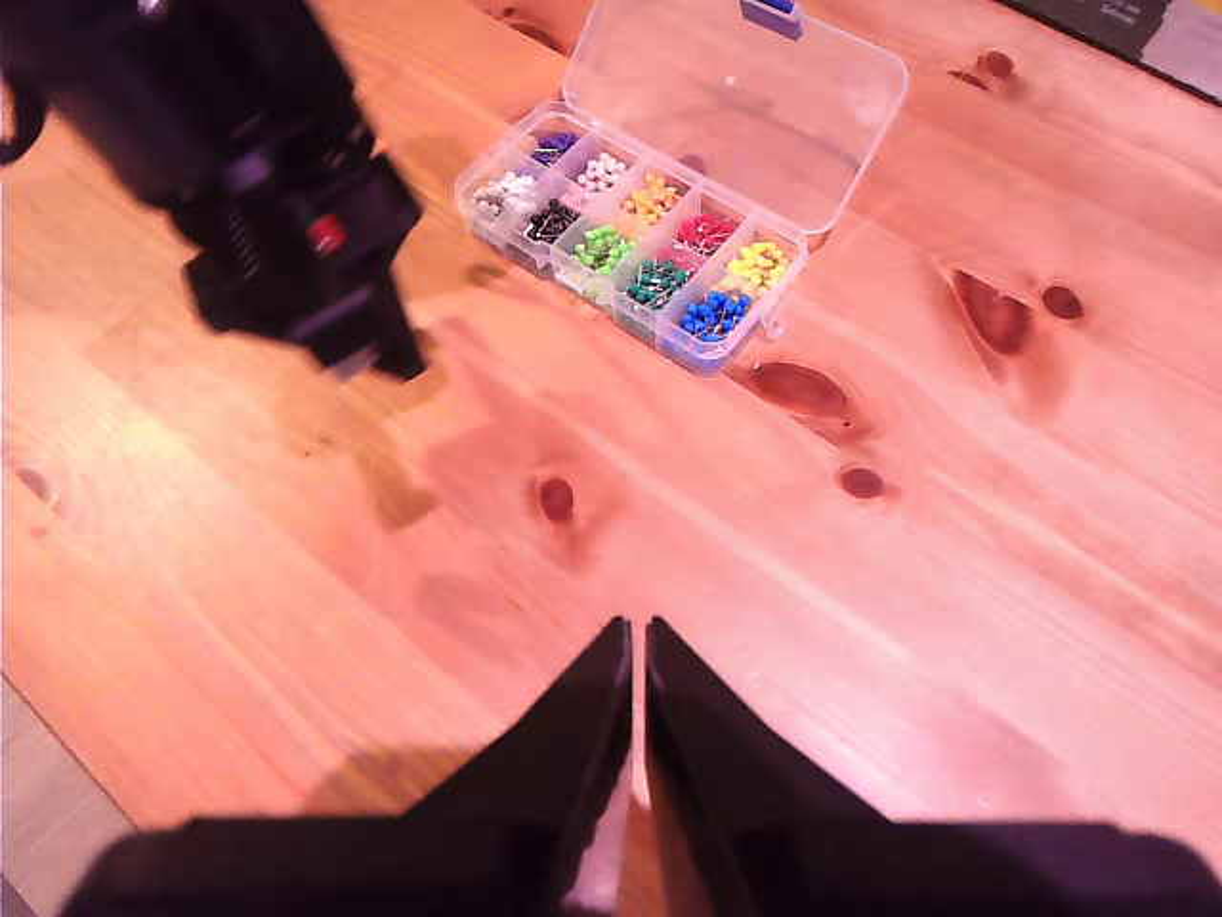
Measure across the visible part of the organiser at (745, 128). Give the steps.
Actual size ≈ 12.4 cm
Edge pixels: (567, 72), (823, 232)
Size in the image = sqrt((823 - 567)^2 + (232 - 72)^2) = 302 px
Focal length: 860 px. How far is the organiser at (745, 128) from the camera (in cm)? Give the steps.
Distance = focal length * actual size / size in the image = 860 * 12.4 / 302 = 35.3 cm
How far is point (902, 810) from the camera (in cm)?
24.1
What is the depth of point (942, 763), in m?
0.246
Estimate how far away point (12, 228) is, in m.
0.350
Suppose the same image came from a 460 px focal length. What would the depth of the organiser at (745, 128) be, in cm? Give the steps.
Distance = focal length * actual size / size in the image = 460 * 12.4 / 302 = 18.9 cm
